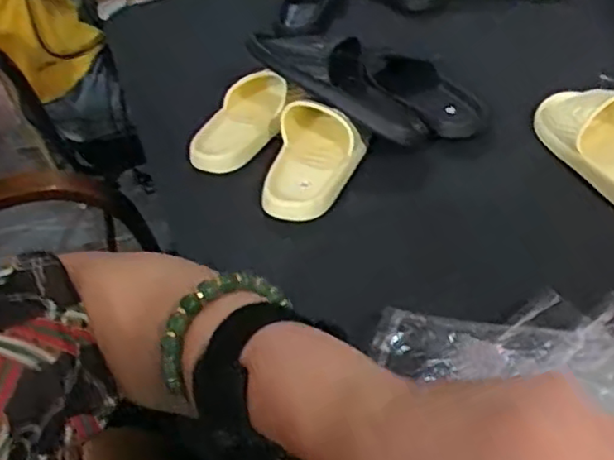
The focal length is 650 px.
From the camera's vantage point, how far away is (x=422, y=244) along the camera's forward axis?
0.735 m

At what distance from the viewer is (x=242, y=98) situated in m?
0.943

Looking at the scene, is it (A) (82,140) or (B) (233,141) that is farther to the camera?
(A) (82,140)

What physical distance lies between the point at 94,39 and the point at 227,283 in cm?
132.8

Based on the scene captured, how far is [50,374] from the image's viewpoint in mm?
315

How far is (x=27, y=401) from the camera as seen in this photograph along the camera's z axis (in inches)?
11.92

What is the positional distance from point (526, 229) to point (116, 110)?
1.055 m

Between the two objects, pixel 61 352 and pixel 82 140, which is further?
pixel 82 140

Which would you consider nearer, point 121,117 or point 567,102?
point 567,102

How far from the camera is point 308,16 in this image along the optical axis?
1145 millimetres

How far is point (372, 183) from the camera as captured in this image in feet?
2.550

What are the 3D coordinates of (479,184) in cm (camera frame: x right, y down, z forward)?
(19.6, -5.1, 74.2)

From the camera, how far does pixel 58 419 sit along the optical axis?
1.044ft

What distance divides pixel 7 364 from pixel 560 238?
56.3cm

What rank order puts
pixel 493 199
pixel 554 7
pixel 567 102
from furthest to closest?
pixel 554 7, pixel 567 102, pixel 493 199

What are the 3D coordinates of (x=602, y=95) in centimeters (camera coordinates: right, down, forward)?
(34.5, -15.7, 76.1)

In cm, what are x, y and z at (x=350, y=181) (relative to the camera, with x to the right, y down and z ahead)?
(5.2, -5.8, 77.8)

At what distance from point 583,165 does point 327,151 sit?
293 millimetres

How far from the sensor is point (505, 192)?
726 mm

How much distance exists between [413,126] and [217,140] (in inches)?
9.81

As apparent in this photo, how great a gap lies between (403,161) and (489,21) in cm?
46.4

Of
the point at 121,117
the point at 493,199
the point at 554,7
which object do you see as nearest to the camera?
the point at 493,199

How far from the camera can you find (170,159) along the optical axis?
1519 millimetres
